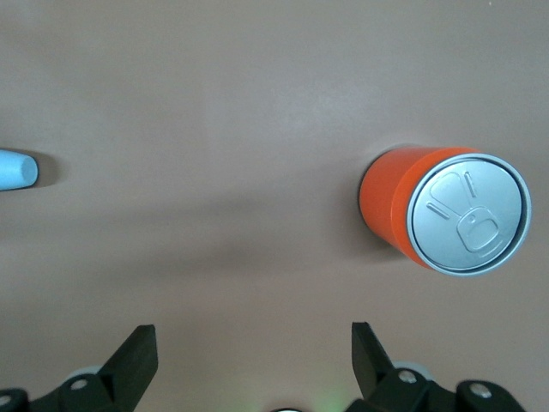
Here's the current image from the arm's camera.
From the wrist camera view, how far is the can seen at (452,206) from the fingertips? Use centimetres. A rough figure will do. 36
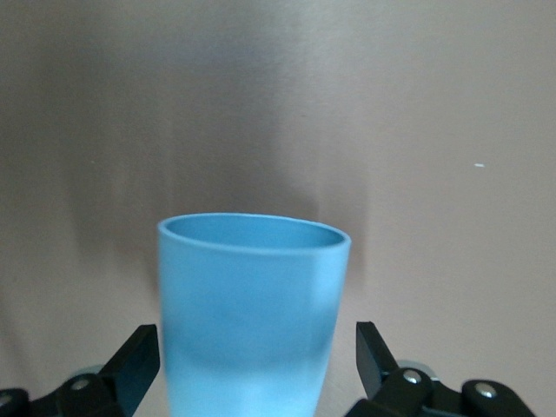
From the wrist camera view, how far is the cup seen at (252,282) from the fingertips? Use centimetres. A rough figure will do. 5
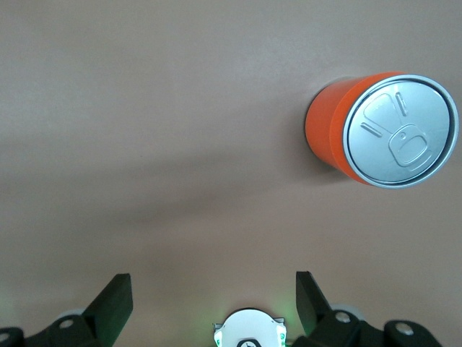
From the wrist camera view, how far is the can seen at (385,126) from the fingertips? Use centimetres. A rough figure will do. 35
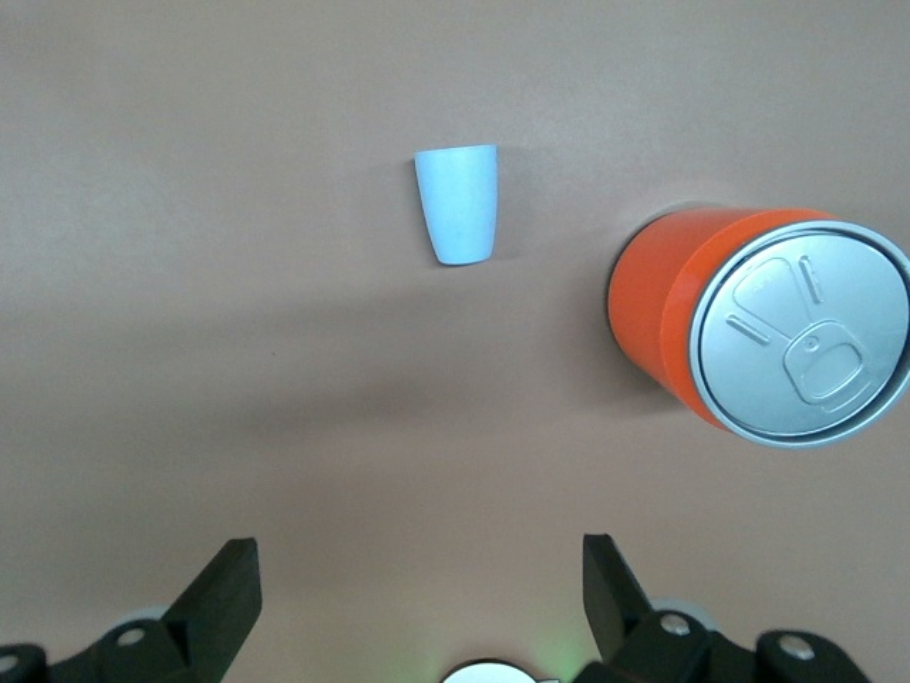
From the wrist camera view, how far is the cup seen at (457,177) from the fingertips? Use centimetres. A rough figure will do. 39
